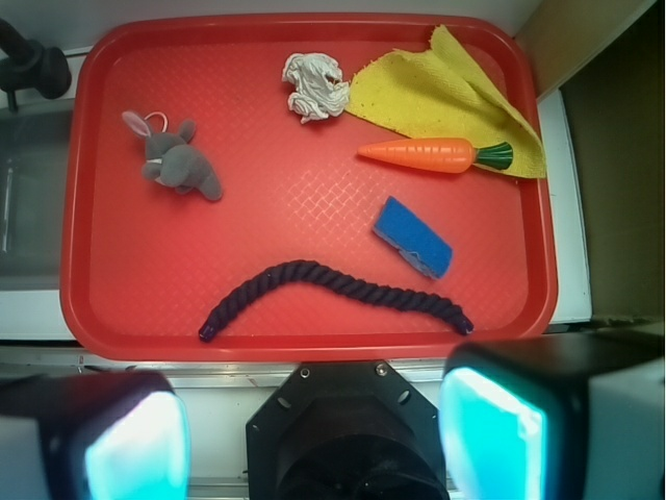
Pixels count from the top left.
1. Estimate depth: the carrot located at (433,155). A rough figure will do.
Its depth is about 28 centimeters.
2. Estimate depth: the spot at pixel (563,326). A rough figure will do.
Its depth is about 30 centimeters.
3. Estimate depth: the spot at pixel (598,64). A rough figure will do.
Its depth is about 27 centimeters.
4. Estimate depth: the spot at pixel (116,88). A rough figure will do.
Its depth is about 30 centimeters.
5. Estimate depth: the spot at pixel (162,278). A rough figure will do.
Its depth is about 29 centimeters.
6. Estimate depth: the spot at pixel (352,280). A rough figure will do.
Its depth is about 28 centimeters.
